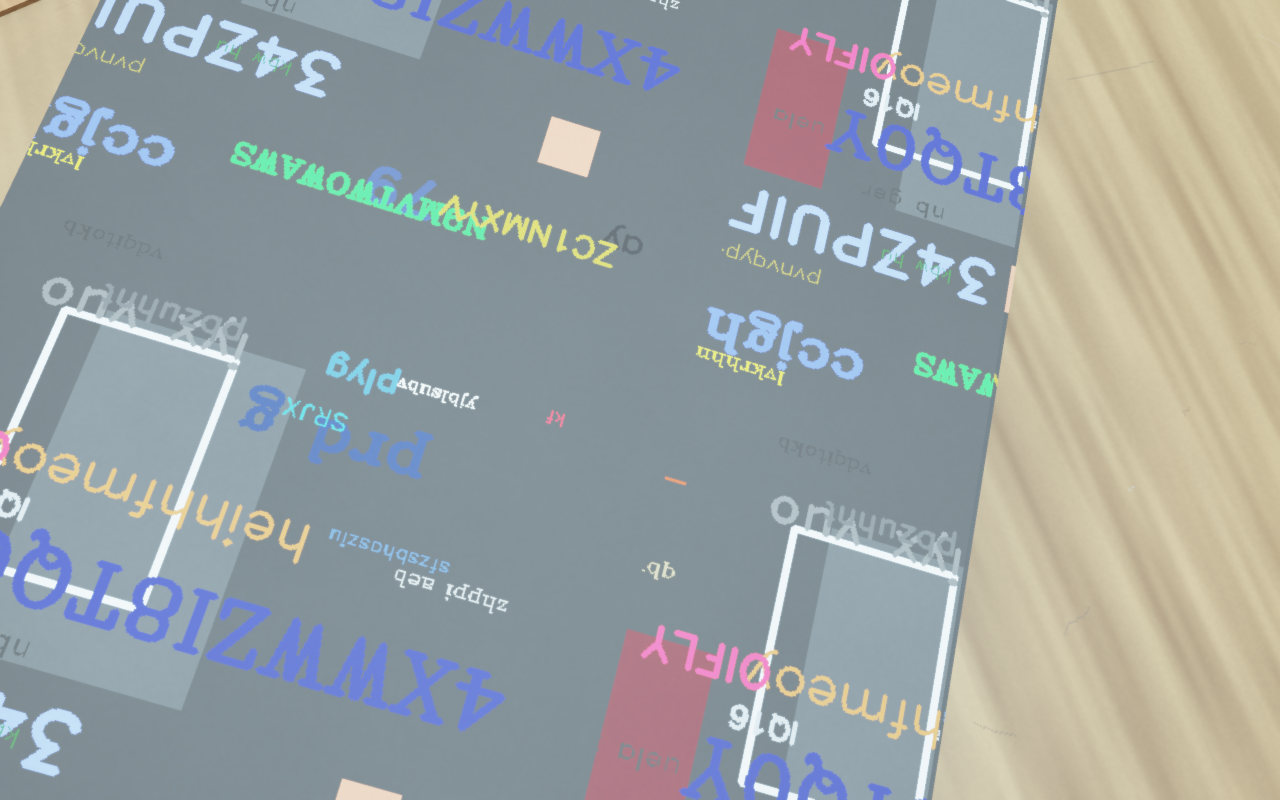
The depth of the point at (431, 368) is 245 millimeters.
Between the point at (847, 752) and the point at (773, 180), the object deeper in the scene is the point at (773, 180).
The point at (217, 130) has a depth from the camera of 254 millimeters.
